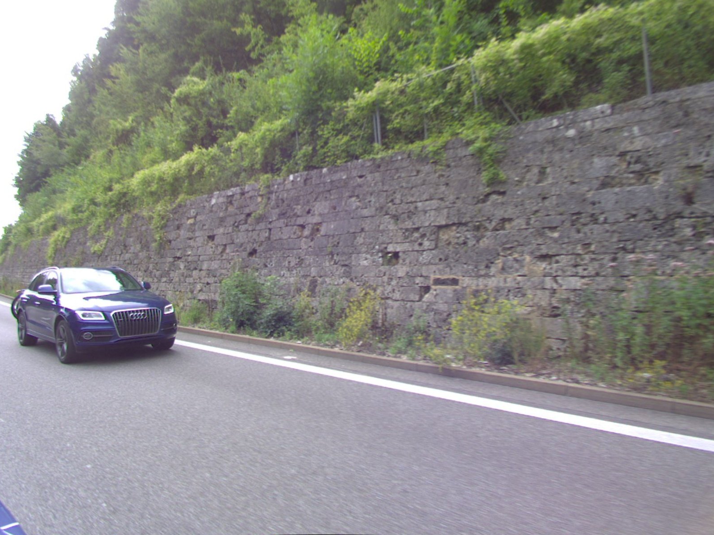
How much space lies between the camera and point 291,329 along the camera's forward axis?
9.54 meters

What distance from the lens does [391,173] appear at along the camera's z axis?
903cm

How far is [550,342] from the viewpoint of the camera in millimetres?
5982

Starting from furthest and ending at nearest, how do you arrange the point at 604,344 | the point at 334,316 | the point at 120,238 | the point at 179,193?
the point at 120,238
the point at 179,193
the point at 334,316
the point at 604,344

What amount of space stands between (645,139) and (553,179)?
1220 millimetres

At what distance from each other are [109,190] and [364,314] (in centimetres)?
1754

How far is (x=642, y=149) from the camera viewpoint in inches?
253

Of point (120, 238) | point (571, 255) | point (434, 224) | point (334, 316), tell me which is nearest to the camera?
point (571, 255)

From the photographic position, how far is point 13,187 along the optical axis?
60.5 m

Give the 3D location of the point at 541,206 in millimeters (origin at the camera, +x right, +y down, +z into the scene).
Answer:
(2816, -917, 7041)

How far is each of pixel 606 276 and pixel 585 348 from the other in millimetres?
1028

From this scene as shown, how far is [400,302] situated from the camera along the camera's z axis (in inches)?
322

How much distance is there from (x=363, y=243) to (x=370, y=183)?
1277mm

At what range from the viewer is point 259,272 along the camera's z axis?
35.7 ft

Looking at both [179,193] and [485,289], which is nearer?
[485,289]

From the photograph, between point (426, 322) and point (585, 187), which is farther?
point (426, 322)

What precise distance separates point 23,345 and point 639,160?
1183 cm

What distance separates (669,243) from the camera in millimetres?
5985

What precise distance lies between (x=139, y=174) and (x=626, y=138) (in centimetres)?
1657

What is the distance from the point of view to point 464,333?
23.9 feet

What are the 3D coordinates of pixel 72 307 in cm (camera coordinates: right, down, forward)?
(-551, 76, 825)

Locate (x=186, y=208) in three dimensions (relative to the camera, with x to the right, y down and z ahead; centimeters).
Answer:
(-560, -189, 1424)

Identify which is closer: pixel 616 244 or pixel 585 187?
pixel 616 244
